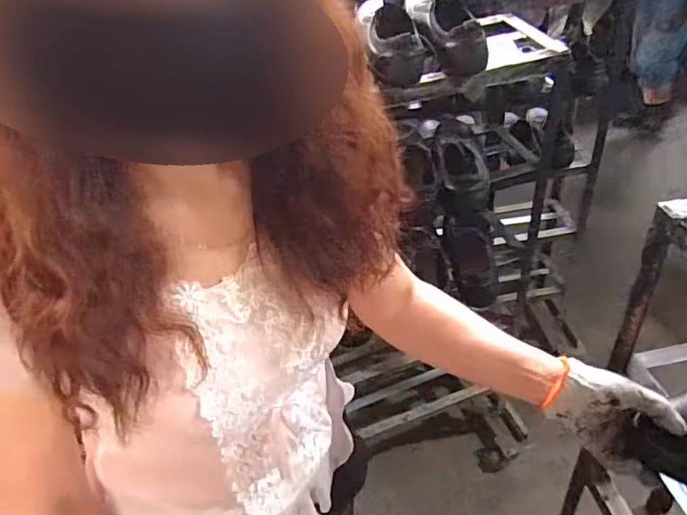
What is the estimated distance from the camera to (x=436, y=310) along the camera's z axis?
0.64m

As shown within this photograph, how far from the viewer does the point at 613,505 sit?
29.90 inches

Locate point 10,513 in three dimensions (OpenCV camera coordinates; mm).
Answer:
(-288, 223, 509)

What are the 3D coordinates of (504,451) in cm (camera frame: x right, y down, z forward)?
(51.8, 62.0, 171.3)

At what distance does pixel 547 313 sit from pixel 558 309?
0.153ft

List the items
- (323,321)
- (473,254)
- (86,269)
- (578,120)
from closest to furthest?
(86,269) → (323,321) → (473,254) → (578,120)

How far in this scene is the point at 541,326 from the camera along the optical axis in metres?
2.01

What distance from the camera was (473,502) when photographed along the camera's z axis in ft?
5.08

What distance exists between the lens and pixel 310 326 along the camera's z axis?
19.52 inches

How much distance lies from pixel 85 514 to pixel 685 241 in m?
0.64

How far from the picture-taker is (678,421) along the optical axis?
0.50 metres

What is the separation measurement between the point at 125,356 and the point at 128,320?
2.7 centimetres

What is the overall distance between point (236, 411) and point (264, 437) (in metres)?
0.10

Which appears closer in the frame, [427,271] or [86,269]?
[86,269]

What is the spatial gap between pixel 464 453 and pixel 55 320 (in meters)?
1.64

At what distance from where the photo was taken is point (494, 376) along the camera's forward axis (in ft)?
1.96

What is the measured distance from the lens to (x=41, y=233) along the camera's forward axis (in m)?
0.32

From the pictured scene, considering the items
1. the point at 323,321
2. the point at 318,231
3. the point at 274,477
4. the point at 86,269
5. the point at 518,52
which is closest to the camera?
the point at 86,269

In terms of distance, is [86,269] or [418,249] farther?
[418,249]

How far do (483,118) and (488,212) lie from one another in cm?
25.2

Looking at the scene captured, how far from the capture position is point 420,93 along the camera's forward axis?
87.2 centimetres

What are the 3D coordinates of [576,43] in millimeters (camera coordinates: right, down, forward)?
(633, -582, 1426)

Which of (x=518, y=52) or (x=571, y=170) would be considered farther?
(x=571, y=170)
